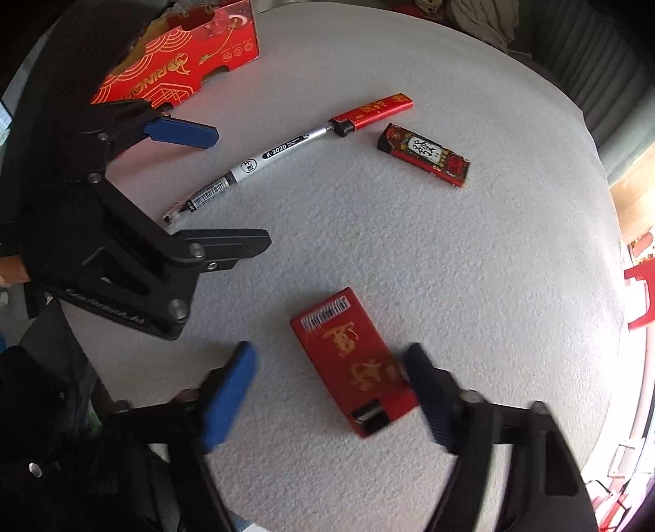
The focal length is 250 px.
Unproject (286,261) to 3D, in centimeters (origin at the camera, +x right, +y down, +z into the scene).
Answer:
(-2.3, -1.0, 13.3)

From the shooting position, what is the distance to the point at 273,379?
0.118m

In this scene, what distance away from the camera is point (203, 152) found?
0.510 ft

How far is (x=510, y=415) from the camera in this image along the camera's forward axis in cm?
6.1

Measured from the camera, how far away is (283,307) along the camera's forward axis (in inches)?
5.01

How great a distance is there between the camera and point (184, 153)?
15.6cm

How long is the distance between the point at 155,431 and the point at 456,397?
0.329 ft

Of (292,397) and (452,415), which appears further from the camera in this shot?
(292,397)

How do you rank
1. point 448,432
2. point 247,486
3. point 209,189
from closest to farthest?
point 448,432 < point 247,486 < point 209,189

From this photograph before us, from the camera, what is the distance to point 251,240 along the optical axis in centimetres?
11.8

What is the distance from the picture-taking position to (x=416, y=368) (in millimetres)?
98

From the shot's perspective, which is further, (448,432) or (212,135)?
(212,135)

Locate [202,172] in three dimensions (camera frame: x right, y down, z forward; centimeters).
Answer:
(-9.0, -7.5, 15.0)

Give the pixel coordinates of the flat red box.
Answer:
(354, 362)

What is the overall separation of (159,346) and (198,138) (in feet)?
0.461

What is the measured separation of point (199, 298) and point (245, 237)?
4.7 centimetres

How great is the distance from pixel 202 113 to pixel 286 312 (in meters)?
0.194

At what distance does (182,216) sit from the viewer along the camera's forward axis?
13.8cm
